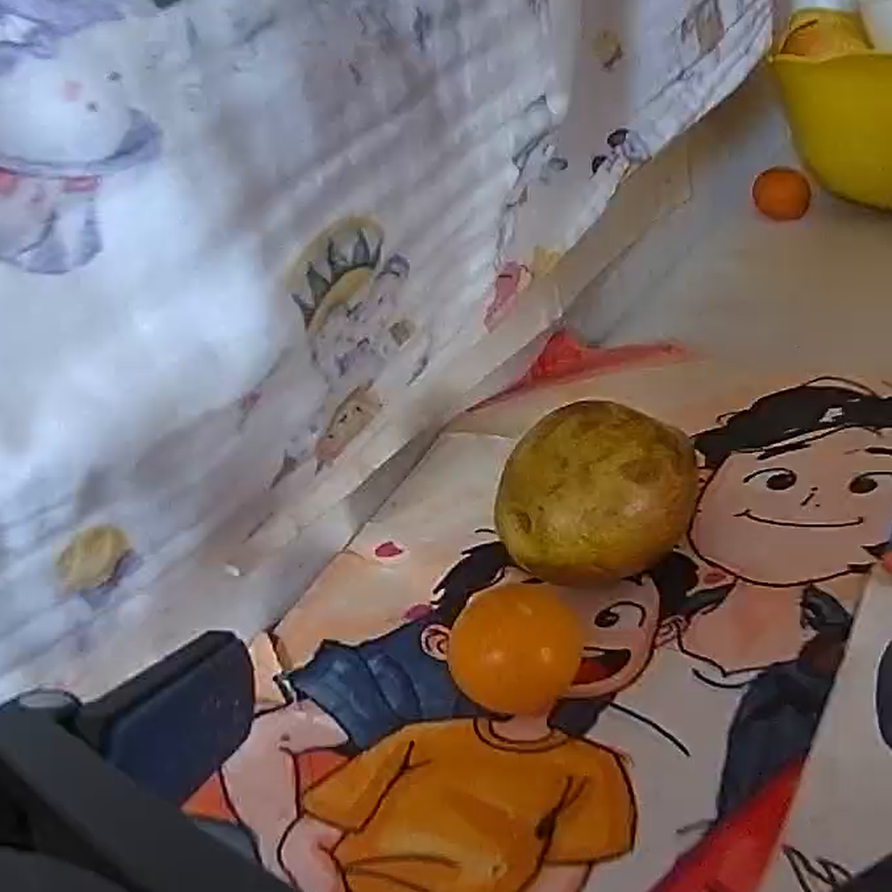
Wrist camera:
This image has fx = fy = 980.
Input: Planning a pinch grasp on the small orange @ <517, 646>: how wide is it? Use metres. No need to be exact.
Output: Close to 0.03 metres.
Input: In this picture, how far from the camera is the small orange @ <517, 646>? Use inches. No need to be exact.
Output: Somewhere near 9 inches.
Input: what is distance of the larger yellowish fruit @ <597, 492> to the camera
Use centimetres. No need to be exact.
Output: Looks like 26 centimetres.
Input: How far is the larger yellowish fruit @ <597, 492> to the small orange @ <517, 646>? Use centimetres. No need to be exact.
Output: Around 5 centimetres, point to point.
